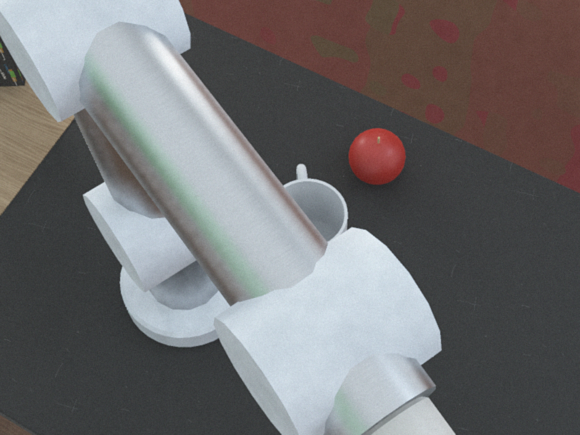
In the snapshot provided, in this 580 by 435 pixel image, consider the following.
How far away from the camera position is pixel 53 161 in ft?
3.80

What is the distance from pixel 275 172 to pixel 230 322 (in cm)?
52.5

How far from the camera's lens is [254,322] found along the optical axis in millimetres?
627

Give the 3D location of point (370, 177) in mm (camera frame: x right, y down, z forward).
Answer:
(89, -44, 1097)

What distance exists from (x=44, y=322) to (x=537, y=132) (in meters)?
0.89

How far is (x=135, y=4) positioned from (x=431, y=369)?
1.687 ft

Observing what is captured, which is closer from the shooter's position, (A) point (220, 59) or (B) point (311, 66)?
(A) point (220, 59)

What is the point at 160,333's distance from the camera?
1.02 meters

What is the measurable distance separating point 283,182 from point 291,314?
1.712ft

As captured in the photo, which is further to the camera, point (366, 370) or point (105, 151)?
point (105, 151)

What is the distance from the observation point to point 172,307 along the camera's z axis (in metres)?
1.02

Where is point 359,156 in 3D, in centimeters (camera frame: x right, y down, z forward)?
(7.7, -6.7, 109.2)

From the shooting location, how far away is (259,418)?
3.300 feet

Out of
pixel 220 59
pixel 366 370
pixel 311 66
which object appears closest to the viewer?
pixel 366 370

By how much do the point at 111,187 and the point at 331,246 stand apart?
26.2 centimetres

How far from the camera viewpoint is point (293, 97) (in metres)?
1.19

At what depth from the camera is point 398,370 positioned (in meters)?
0.63

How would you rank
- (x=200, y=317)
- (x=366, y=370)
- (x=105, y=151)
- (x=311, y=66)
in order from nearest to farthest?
(x=366, y=370) → (x=105, y=151) → (x=200, y=317) → (x=311, y=66)

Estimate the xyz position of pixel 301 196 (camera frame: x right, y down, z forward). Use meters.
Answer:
(0.012, -0.023, 1.060)

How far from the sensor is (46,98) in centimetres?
74.3

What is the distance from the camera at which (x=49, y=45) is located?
2.265ft

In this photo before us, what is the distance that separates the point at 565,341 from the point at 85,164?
0.57 m

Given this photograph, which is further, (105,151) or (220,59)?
(220,59)
